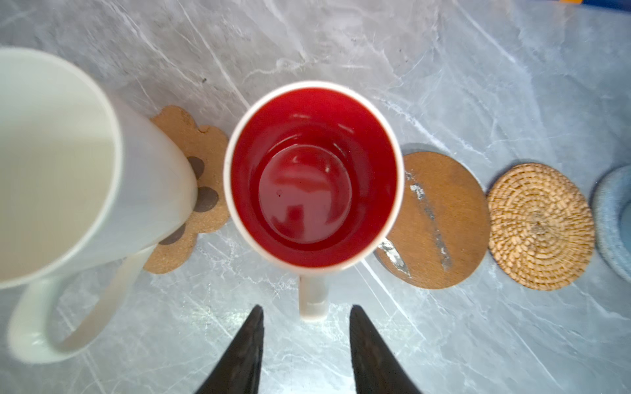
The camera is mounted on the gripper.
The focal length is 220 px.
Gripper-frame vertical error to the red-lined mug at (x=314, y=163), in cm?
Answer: The gripper should go 3 cm up.
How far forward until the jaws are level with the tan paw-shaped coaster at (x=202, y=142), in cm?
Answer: About 12 cm.
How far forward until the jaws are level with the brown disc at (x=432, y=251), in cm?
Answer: About 8 cm.
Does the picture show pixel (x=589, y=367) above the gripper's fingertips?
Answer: No.
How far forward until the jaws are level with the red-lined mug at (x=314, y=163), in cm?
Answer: About 11 cm.
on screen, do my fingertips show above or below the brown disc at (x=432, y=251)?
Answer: The fingertips appear below the brown disc at (x=432, y=251) in the image.
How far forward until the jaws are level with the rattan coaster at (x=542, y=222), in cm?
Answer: About 11 cm.
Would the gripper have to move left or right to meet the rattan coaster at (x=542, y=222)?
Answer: I'd say right.
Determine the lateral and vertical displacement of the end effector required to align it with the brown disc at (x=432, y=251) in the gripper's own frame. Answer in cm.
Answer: Move the gripper 11 cm right and 4 cm down.
